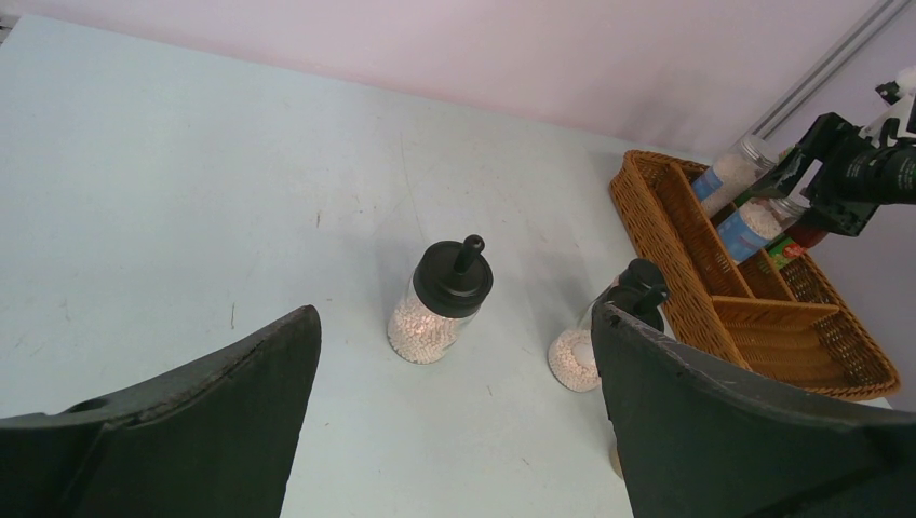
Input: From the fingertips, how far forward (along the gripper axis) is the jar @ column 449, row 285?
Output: 13.1 cm more.
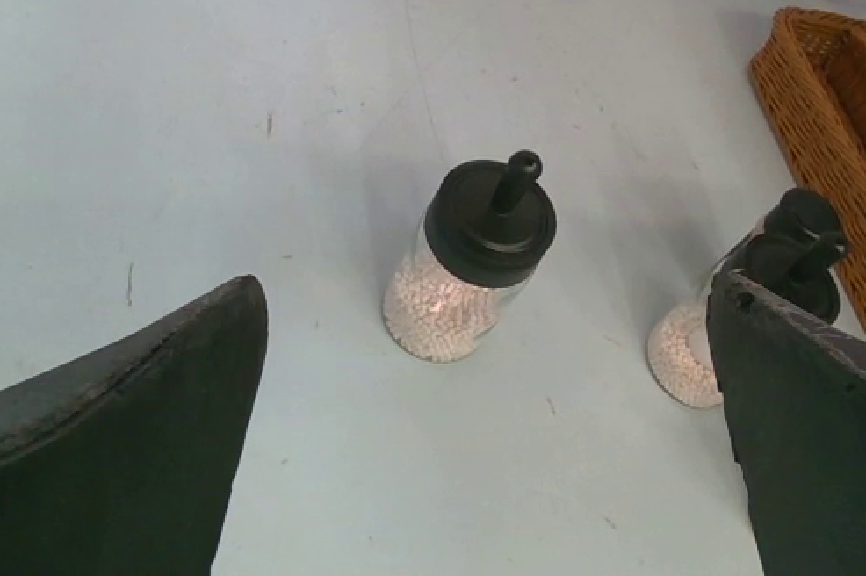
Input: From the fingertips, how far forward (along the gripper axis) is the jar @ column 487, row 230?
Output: 13.3 cm more.
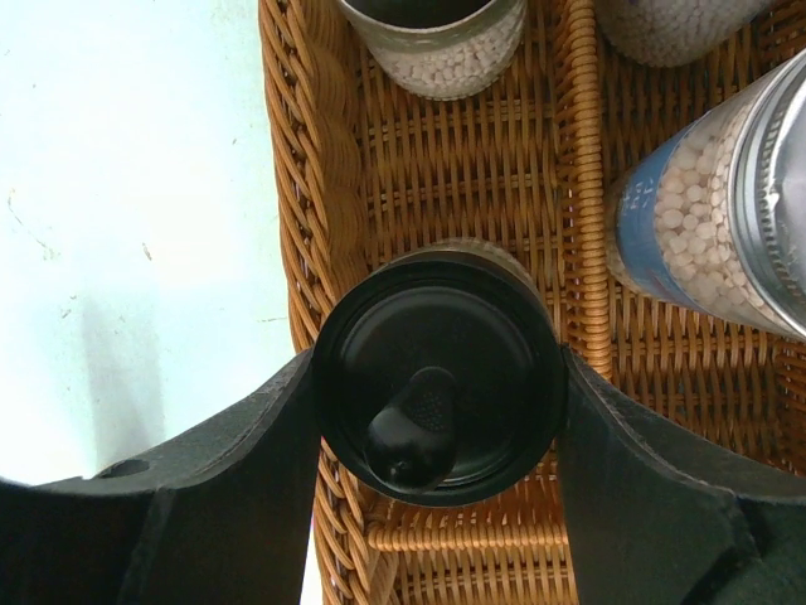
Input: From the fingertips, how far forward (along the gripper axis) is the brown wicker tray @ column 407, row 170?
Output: 11.1 cm more.
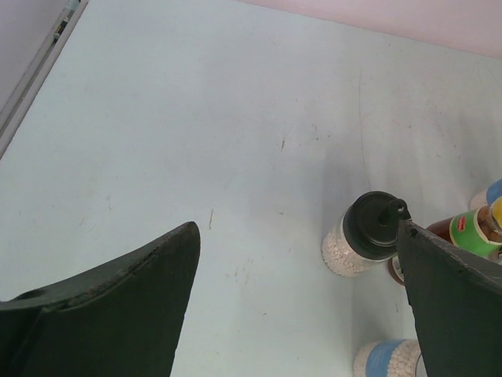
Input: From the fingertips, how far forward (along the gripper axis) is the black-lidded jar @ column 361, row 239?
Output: 7.8 cm more.
